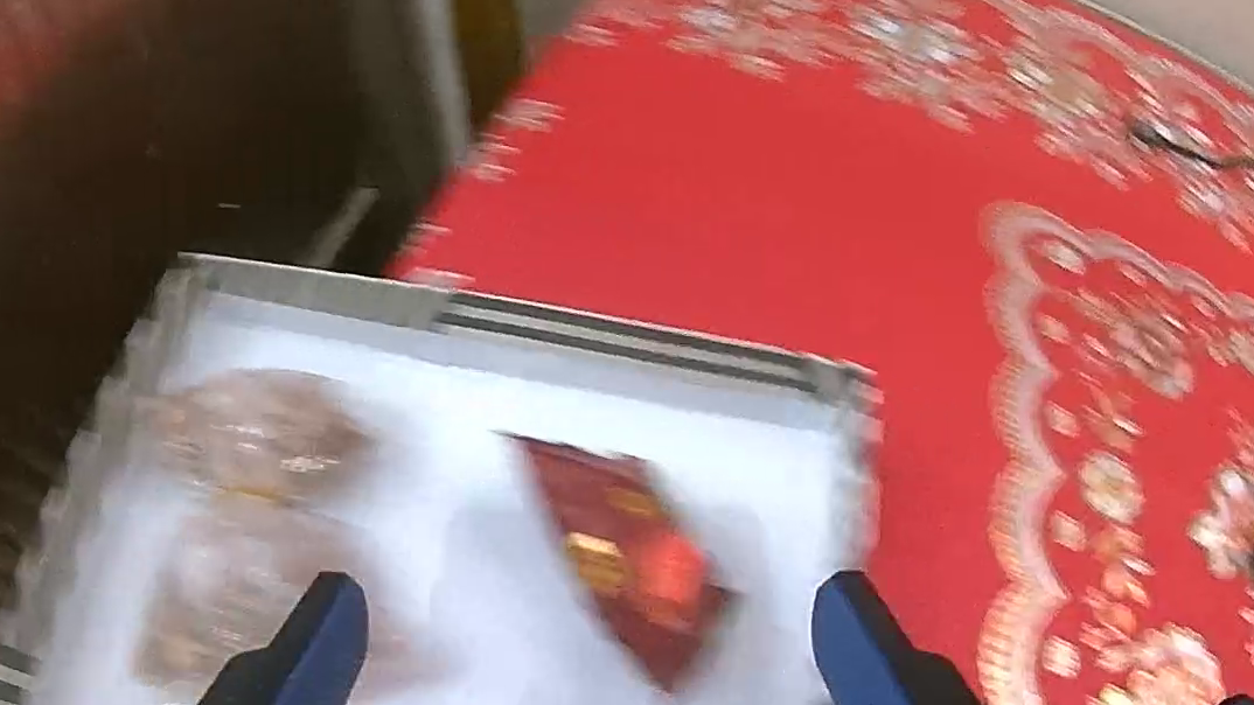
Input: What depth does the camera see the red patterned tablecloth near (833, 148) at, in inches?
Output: Around 11.7 inches
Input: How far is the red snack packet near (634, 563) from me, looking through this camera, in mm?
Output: Around 162 millimeters
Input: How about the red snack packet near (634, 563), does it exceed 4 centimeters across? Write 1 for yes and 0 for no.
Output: 0
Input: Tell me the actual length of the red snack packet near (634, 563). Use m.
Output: Around 0.064 meters
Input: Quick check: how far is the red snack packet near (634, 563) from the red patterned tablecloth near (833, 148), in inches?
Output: Around 8.8 inches
